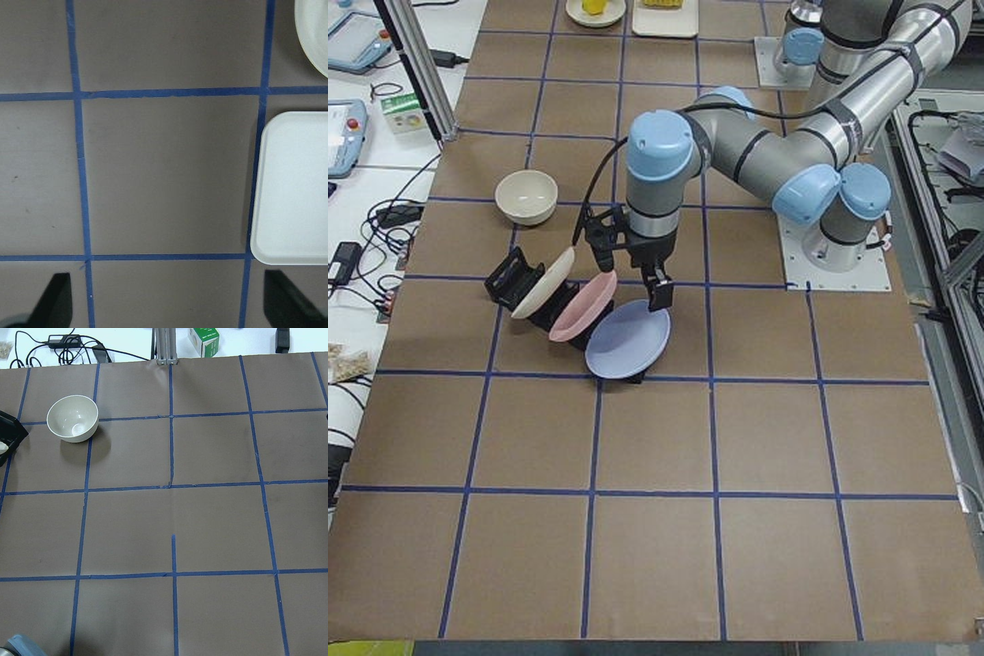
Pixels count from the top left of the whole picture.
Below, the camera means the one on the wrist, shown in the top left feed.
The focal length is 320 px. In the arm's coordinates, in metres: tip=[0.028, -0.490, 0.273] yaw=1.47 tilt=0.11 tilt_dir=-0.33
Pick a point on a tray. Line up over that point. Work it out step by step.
Tray: pixel (311, 184)
Going straight down, the gripper lands at: (156, 161)
Gap right in the picture ≈ 0.213 m
Gap up in the picture ≈ -0.038 m
Picture right, in the arm's axes = (cos(yaw), sin(yaw)) = (cos(1.47), sin(1.47)) = (0.101, 0.995)
Picture up, in the arm's axes = (-sin(yaw), cos(yaw)) = (-0.995, 0.101)
Move = gap right · picture right + gap up · picture up = 0.213 · (0.101, 0.995) + (-0.038) · (-0.995, 0.101) = (0.059, 0.208) m
New position = tip + move = (0.028, -0.490) + (0.059, 0.208) = (0.087, -0.282) m
Length of the move = √(0.059² + 0.208²) = 0.216 m
Lined up already (within 0.02 m)? 0.216 ≥ 0.02, so no
